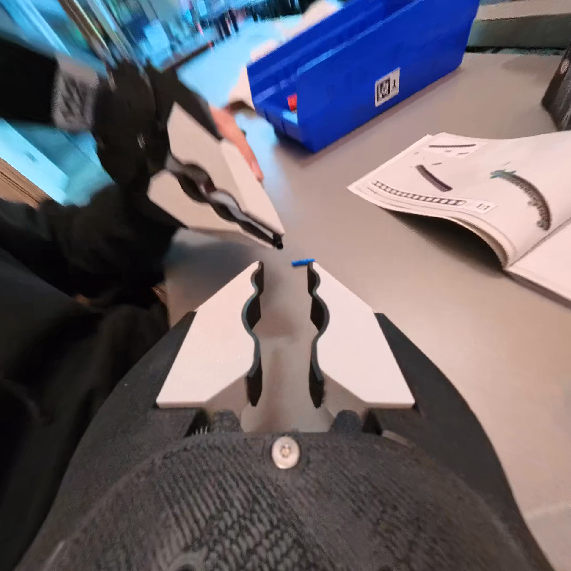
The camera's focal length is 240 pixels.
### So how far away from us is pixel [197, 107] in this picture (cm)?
14.5

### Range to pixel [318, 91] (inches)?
12.1

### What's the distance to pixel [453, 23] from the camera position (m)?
0.318

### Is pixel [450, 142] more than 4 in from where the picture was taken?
Yep.

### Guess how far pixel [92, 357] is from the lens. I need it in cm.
22.6

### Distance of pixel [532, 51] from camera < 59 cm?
Yep.

